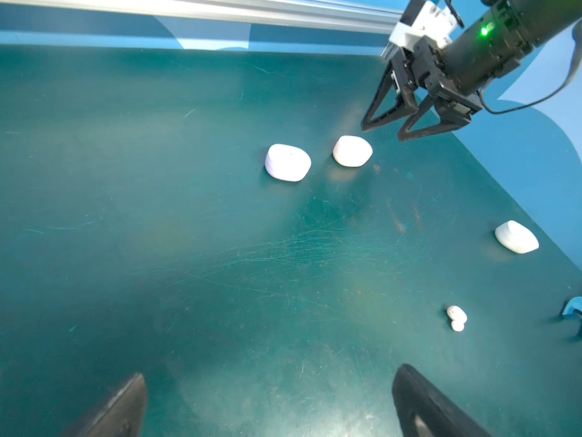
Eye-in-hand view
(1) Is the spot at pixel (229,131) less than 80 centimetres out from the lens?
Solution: Yes
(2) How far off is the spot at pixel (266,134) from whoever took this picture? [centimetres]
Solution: 36.8 centimetres, roughly.
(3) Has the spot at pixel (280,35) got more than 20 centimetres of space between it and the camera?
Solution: Yes
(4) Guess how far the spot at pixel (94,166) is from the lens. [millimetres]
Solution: About 242 millimetres from the camera.
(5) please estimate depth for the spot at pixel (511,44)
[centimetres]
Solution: It's about 26.4 centimetres away.
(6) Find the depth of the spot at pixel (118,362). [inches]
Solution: Depth: 6.6 inches.
